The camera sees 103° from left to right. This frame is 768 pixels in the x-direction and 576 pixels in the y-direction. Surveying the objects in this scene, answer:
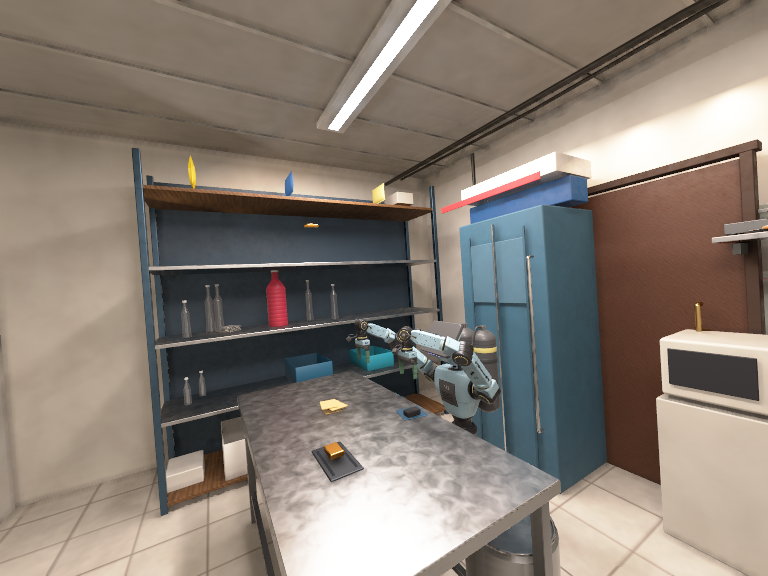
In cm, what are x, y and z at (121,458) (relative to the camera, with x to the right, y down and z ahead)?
(-230.5, 149.7, 267.2)

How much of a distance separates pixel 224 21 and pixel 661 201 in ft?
9.318

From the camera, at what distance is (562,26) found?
71.90 inches

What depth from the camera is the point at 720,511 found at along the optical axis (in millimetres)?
1538

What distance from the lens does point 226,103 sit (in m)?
2.341

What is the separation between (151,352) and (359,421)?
1.647 meters

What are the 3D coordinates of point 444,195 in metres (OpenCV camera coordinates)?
(0.805, -1.230, 4.048)

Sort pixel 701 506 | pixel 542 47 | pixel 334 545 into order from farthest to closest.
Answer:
pixel 542 47 > pixel 701 506 > pixel 334 545

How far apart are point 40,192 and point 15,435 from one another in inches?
75.66

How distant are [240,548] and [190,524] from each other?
19.51 inches

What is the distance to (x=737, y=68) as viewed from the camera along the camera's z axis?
70.77 inches

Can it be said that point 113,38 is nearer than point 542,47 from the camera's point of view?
Yes

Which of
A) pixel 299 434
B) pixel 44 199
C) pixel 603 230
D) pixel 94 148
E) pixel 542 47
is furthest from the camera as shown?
pixel 94 148

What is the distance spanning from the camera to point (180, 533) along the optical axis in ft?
6.512

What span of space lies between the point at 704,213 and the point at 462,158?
7.898 ft

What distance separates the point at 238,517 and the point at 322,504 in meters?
1.649

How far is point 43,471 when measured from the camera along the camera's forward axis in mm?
2434

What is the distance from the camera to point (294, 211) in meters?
3.058

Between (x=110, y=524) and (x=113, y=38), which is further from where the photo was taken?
(x=110, y=524)

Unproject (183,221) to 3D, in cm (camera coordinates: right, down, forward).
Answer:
(-183.6, -60.9, 278.7)

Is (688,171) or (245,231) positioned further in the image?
(245,231)

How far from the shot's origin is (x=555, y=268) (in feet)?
6.950

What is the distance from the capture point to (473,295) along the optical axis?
2622 mm
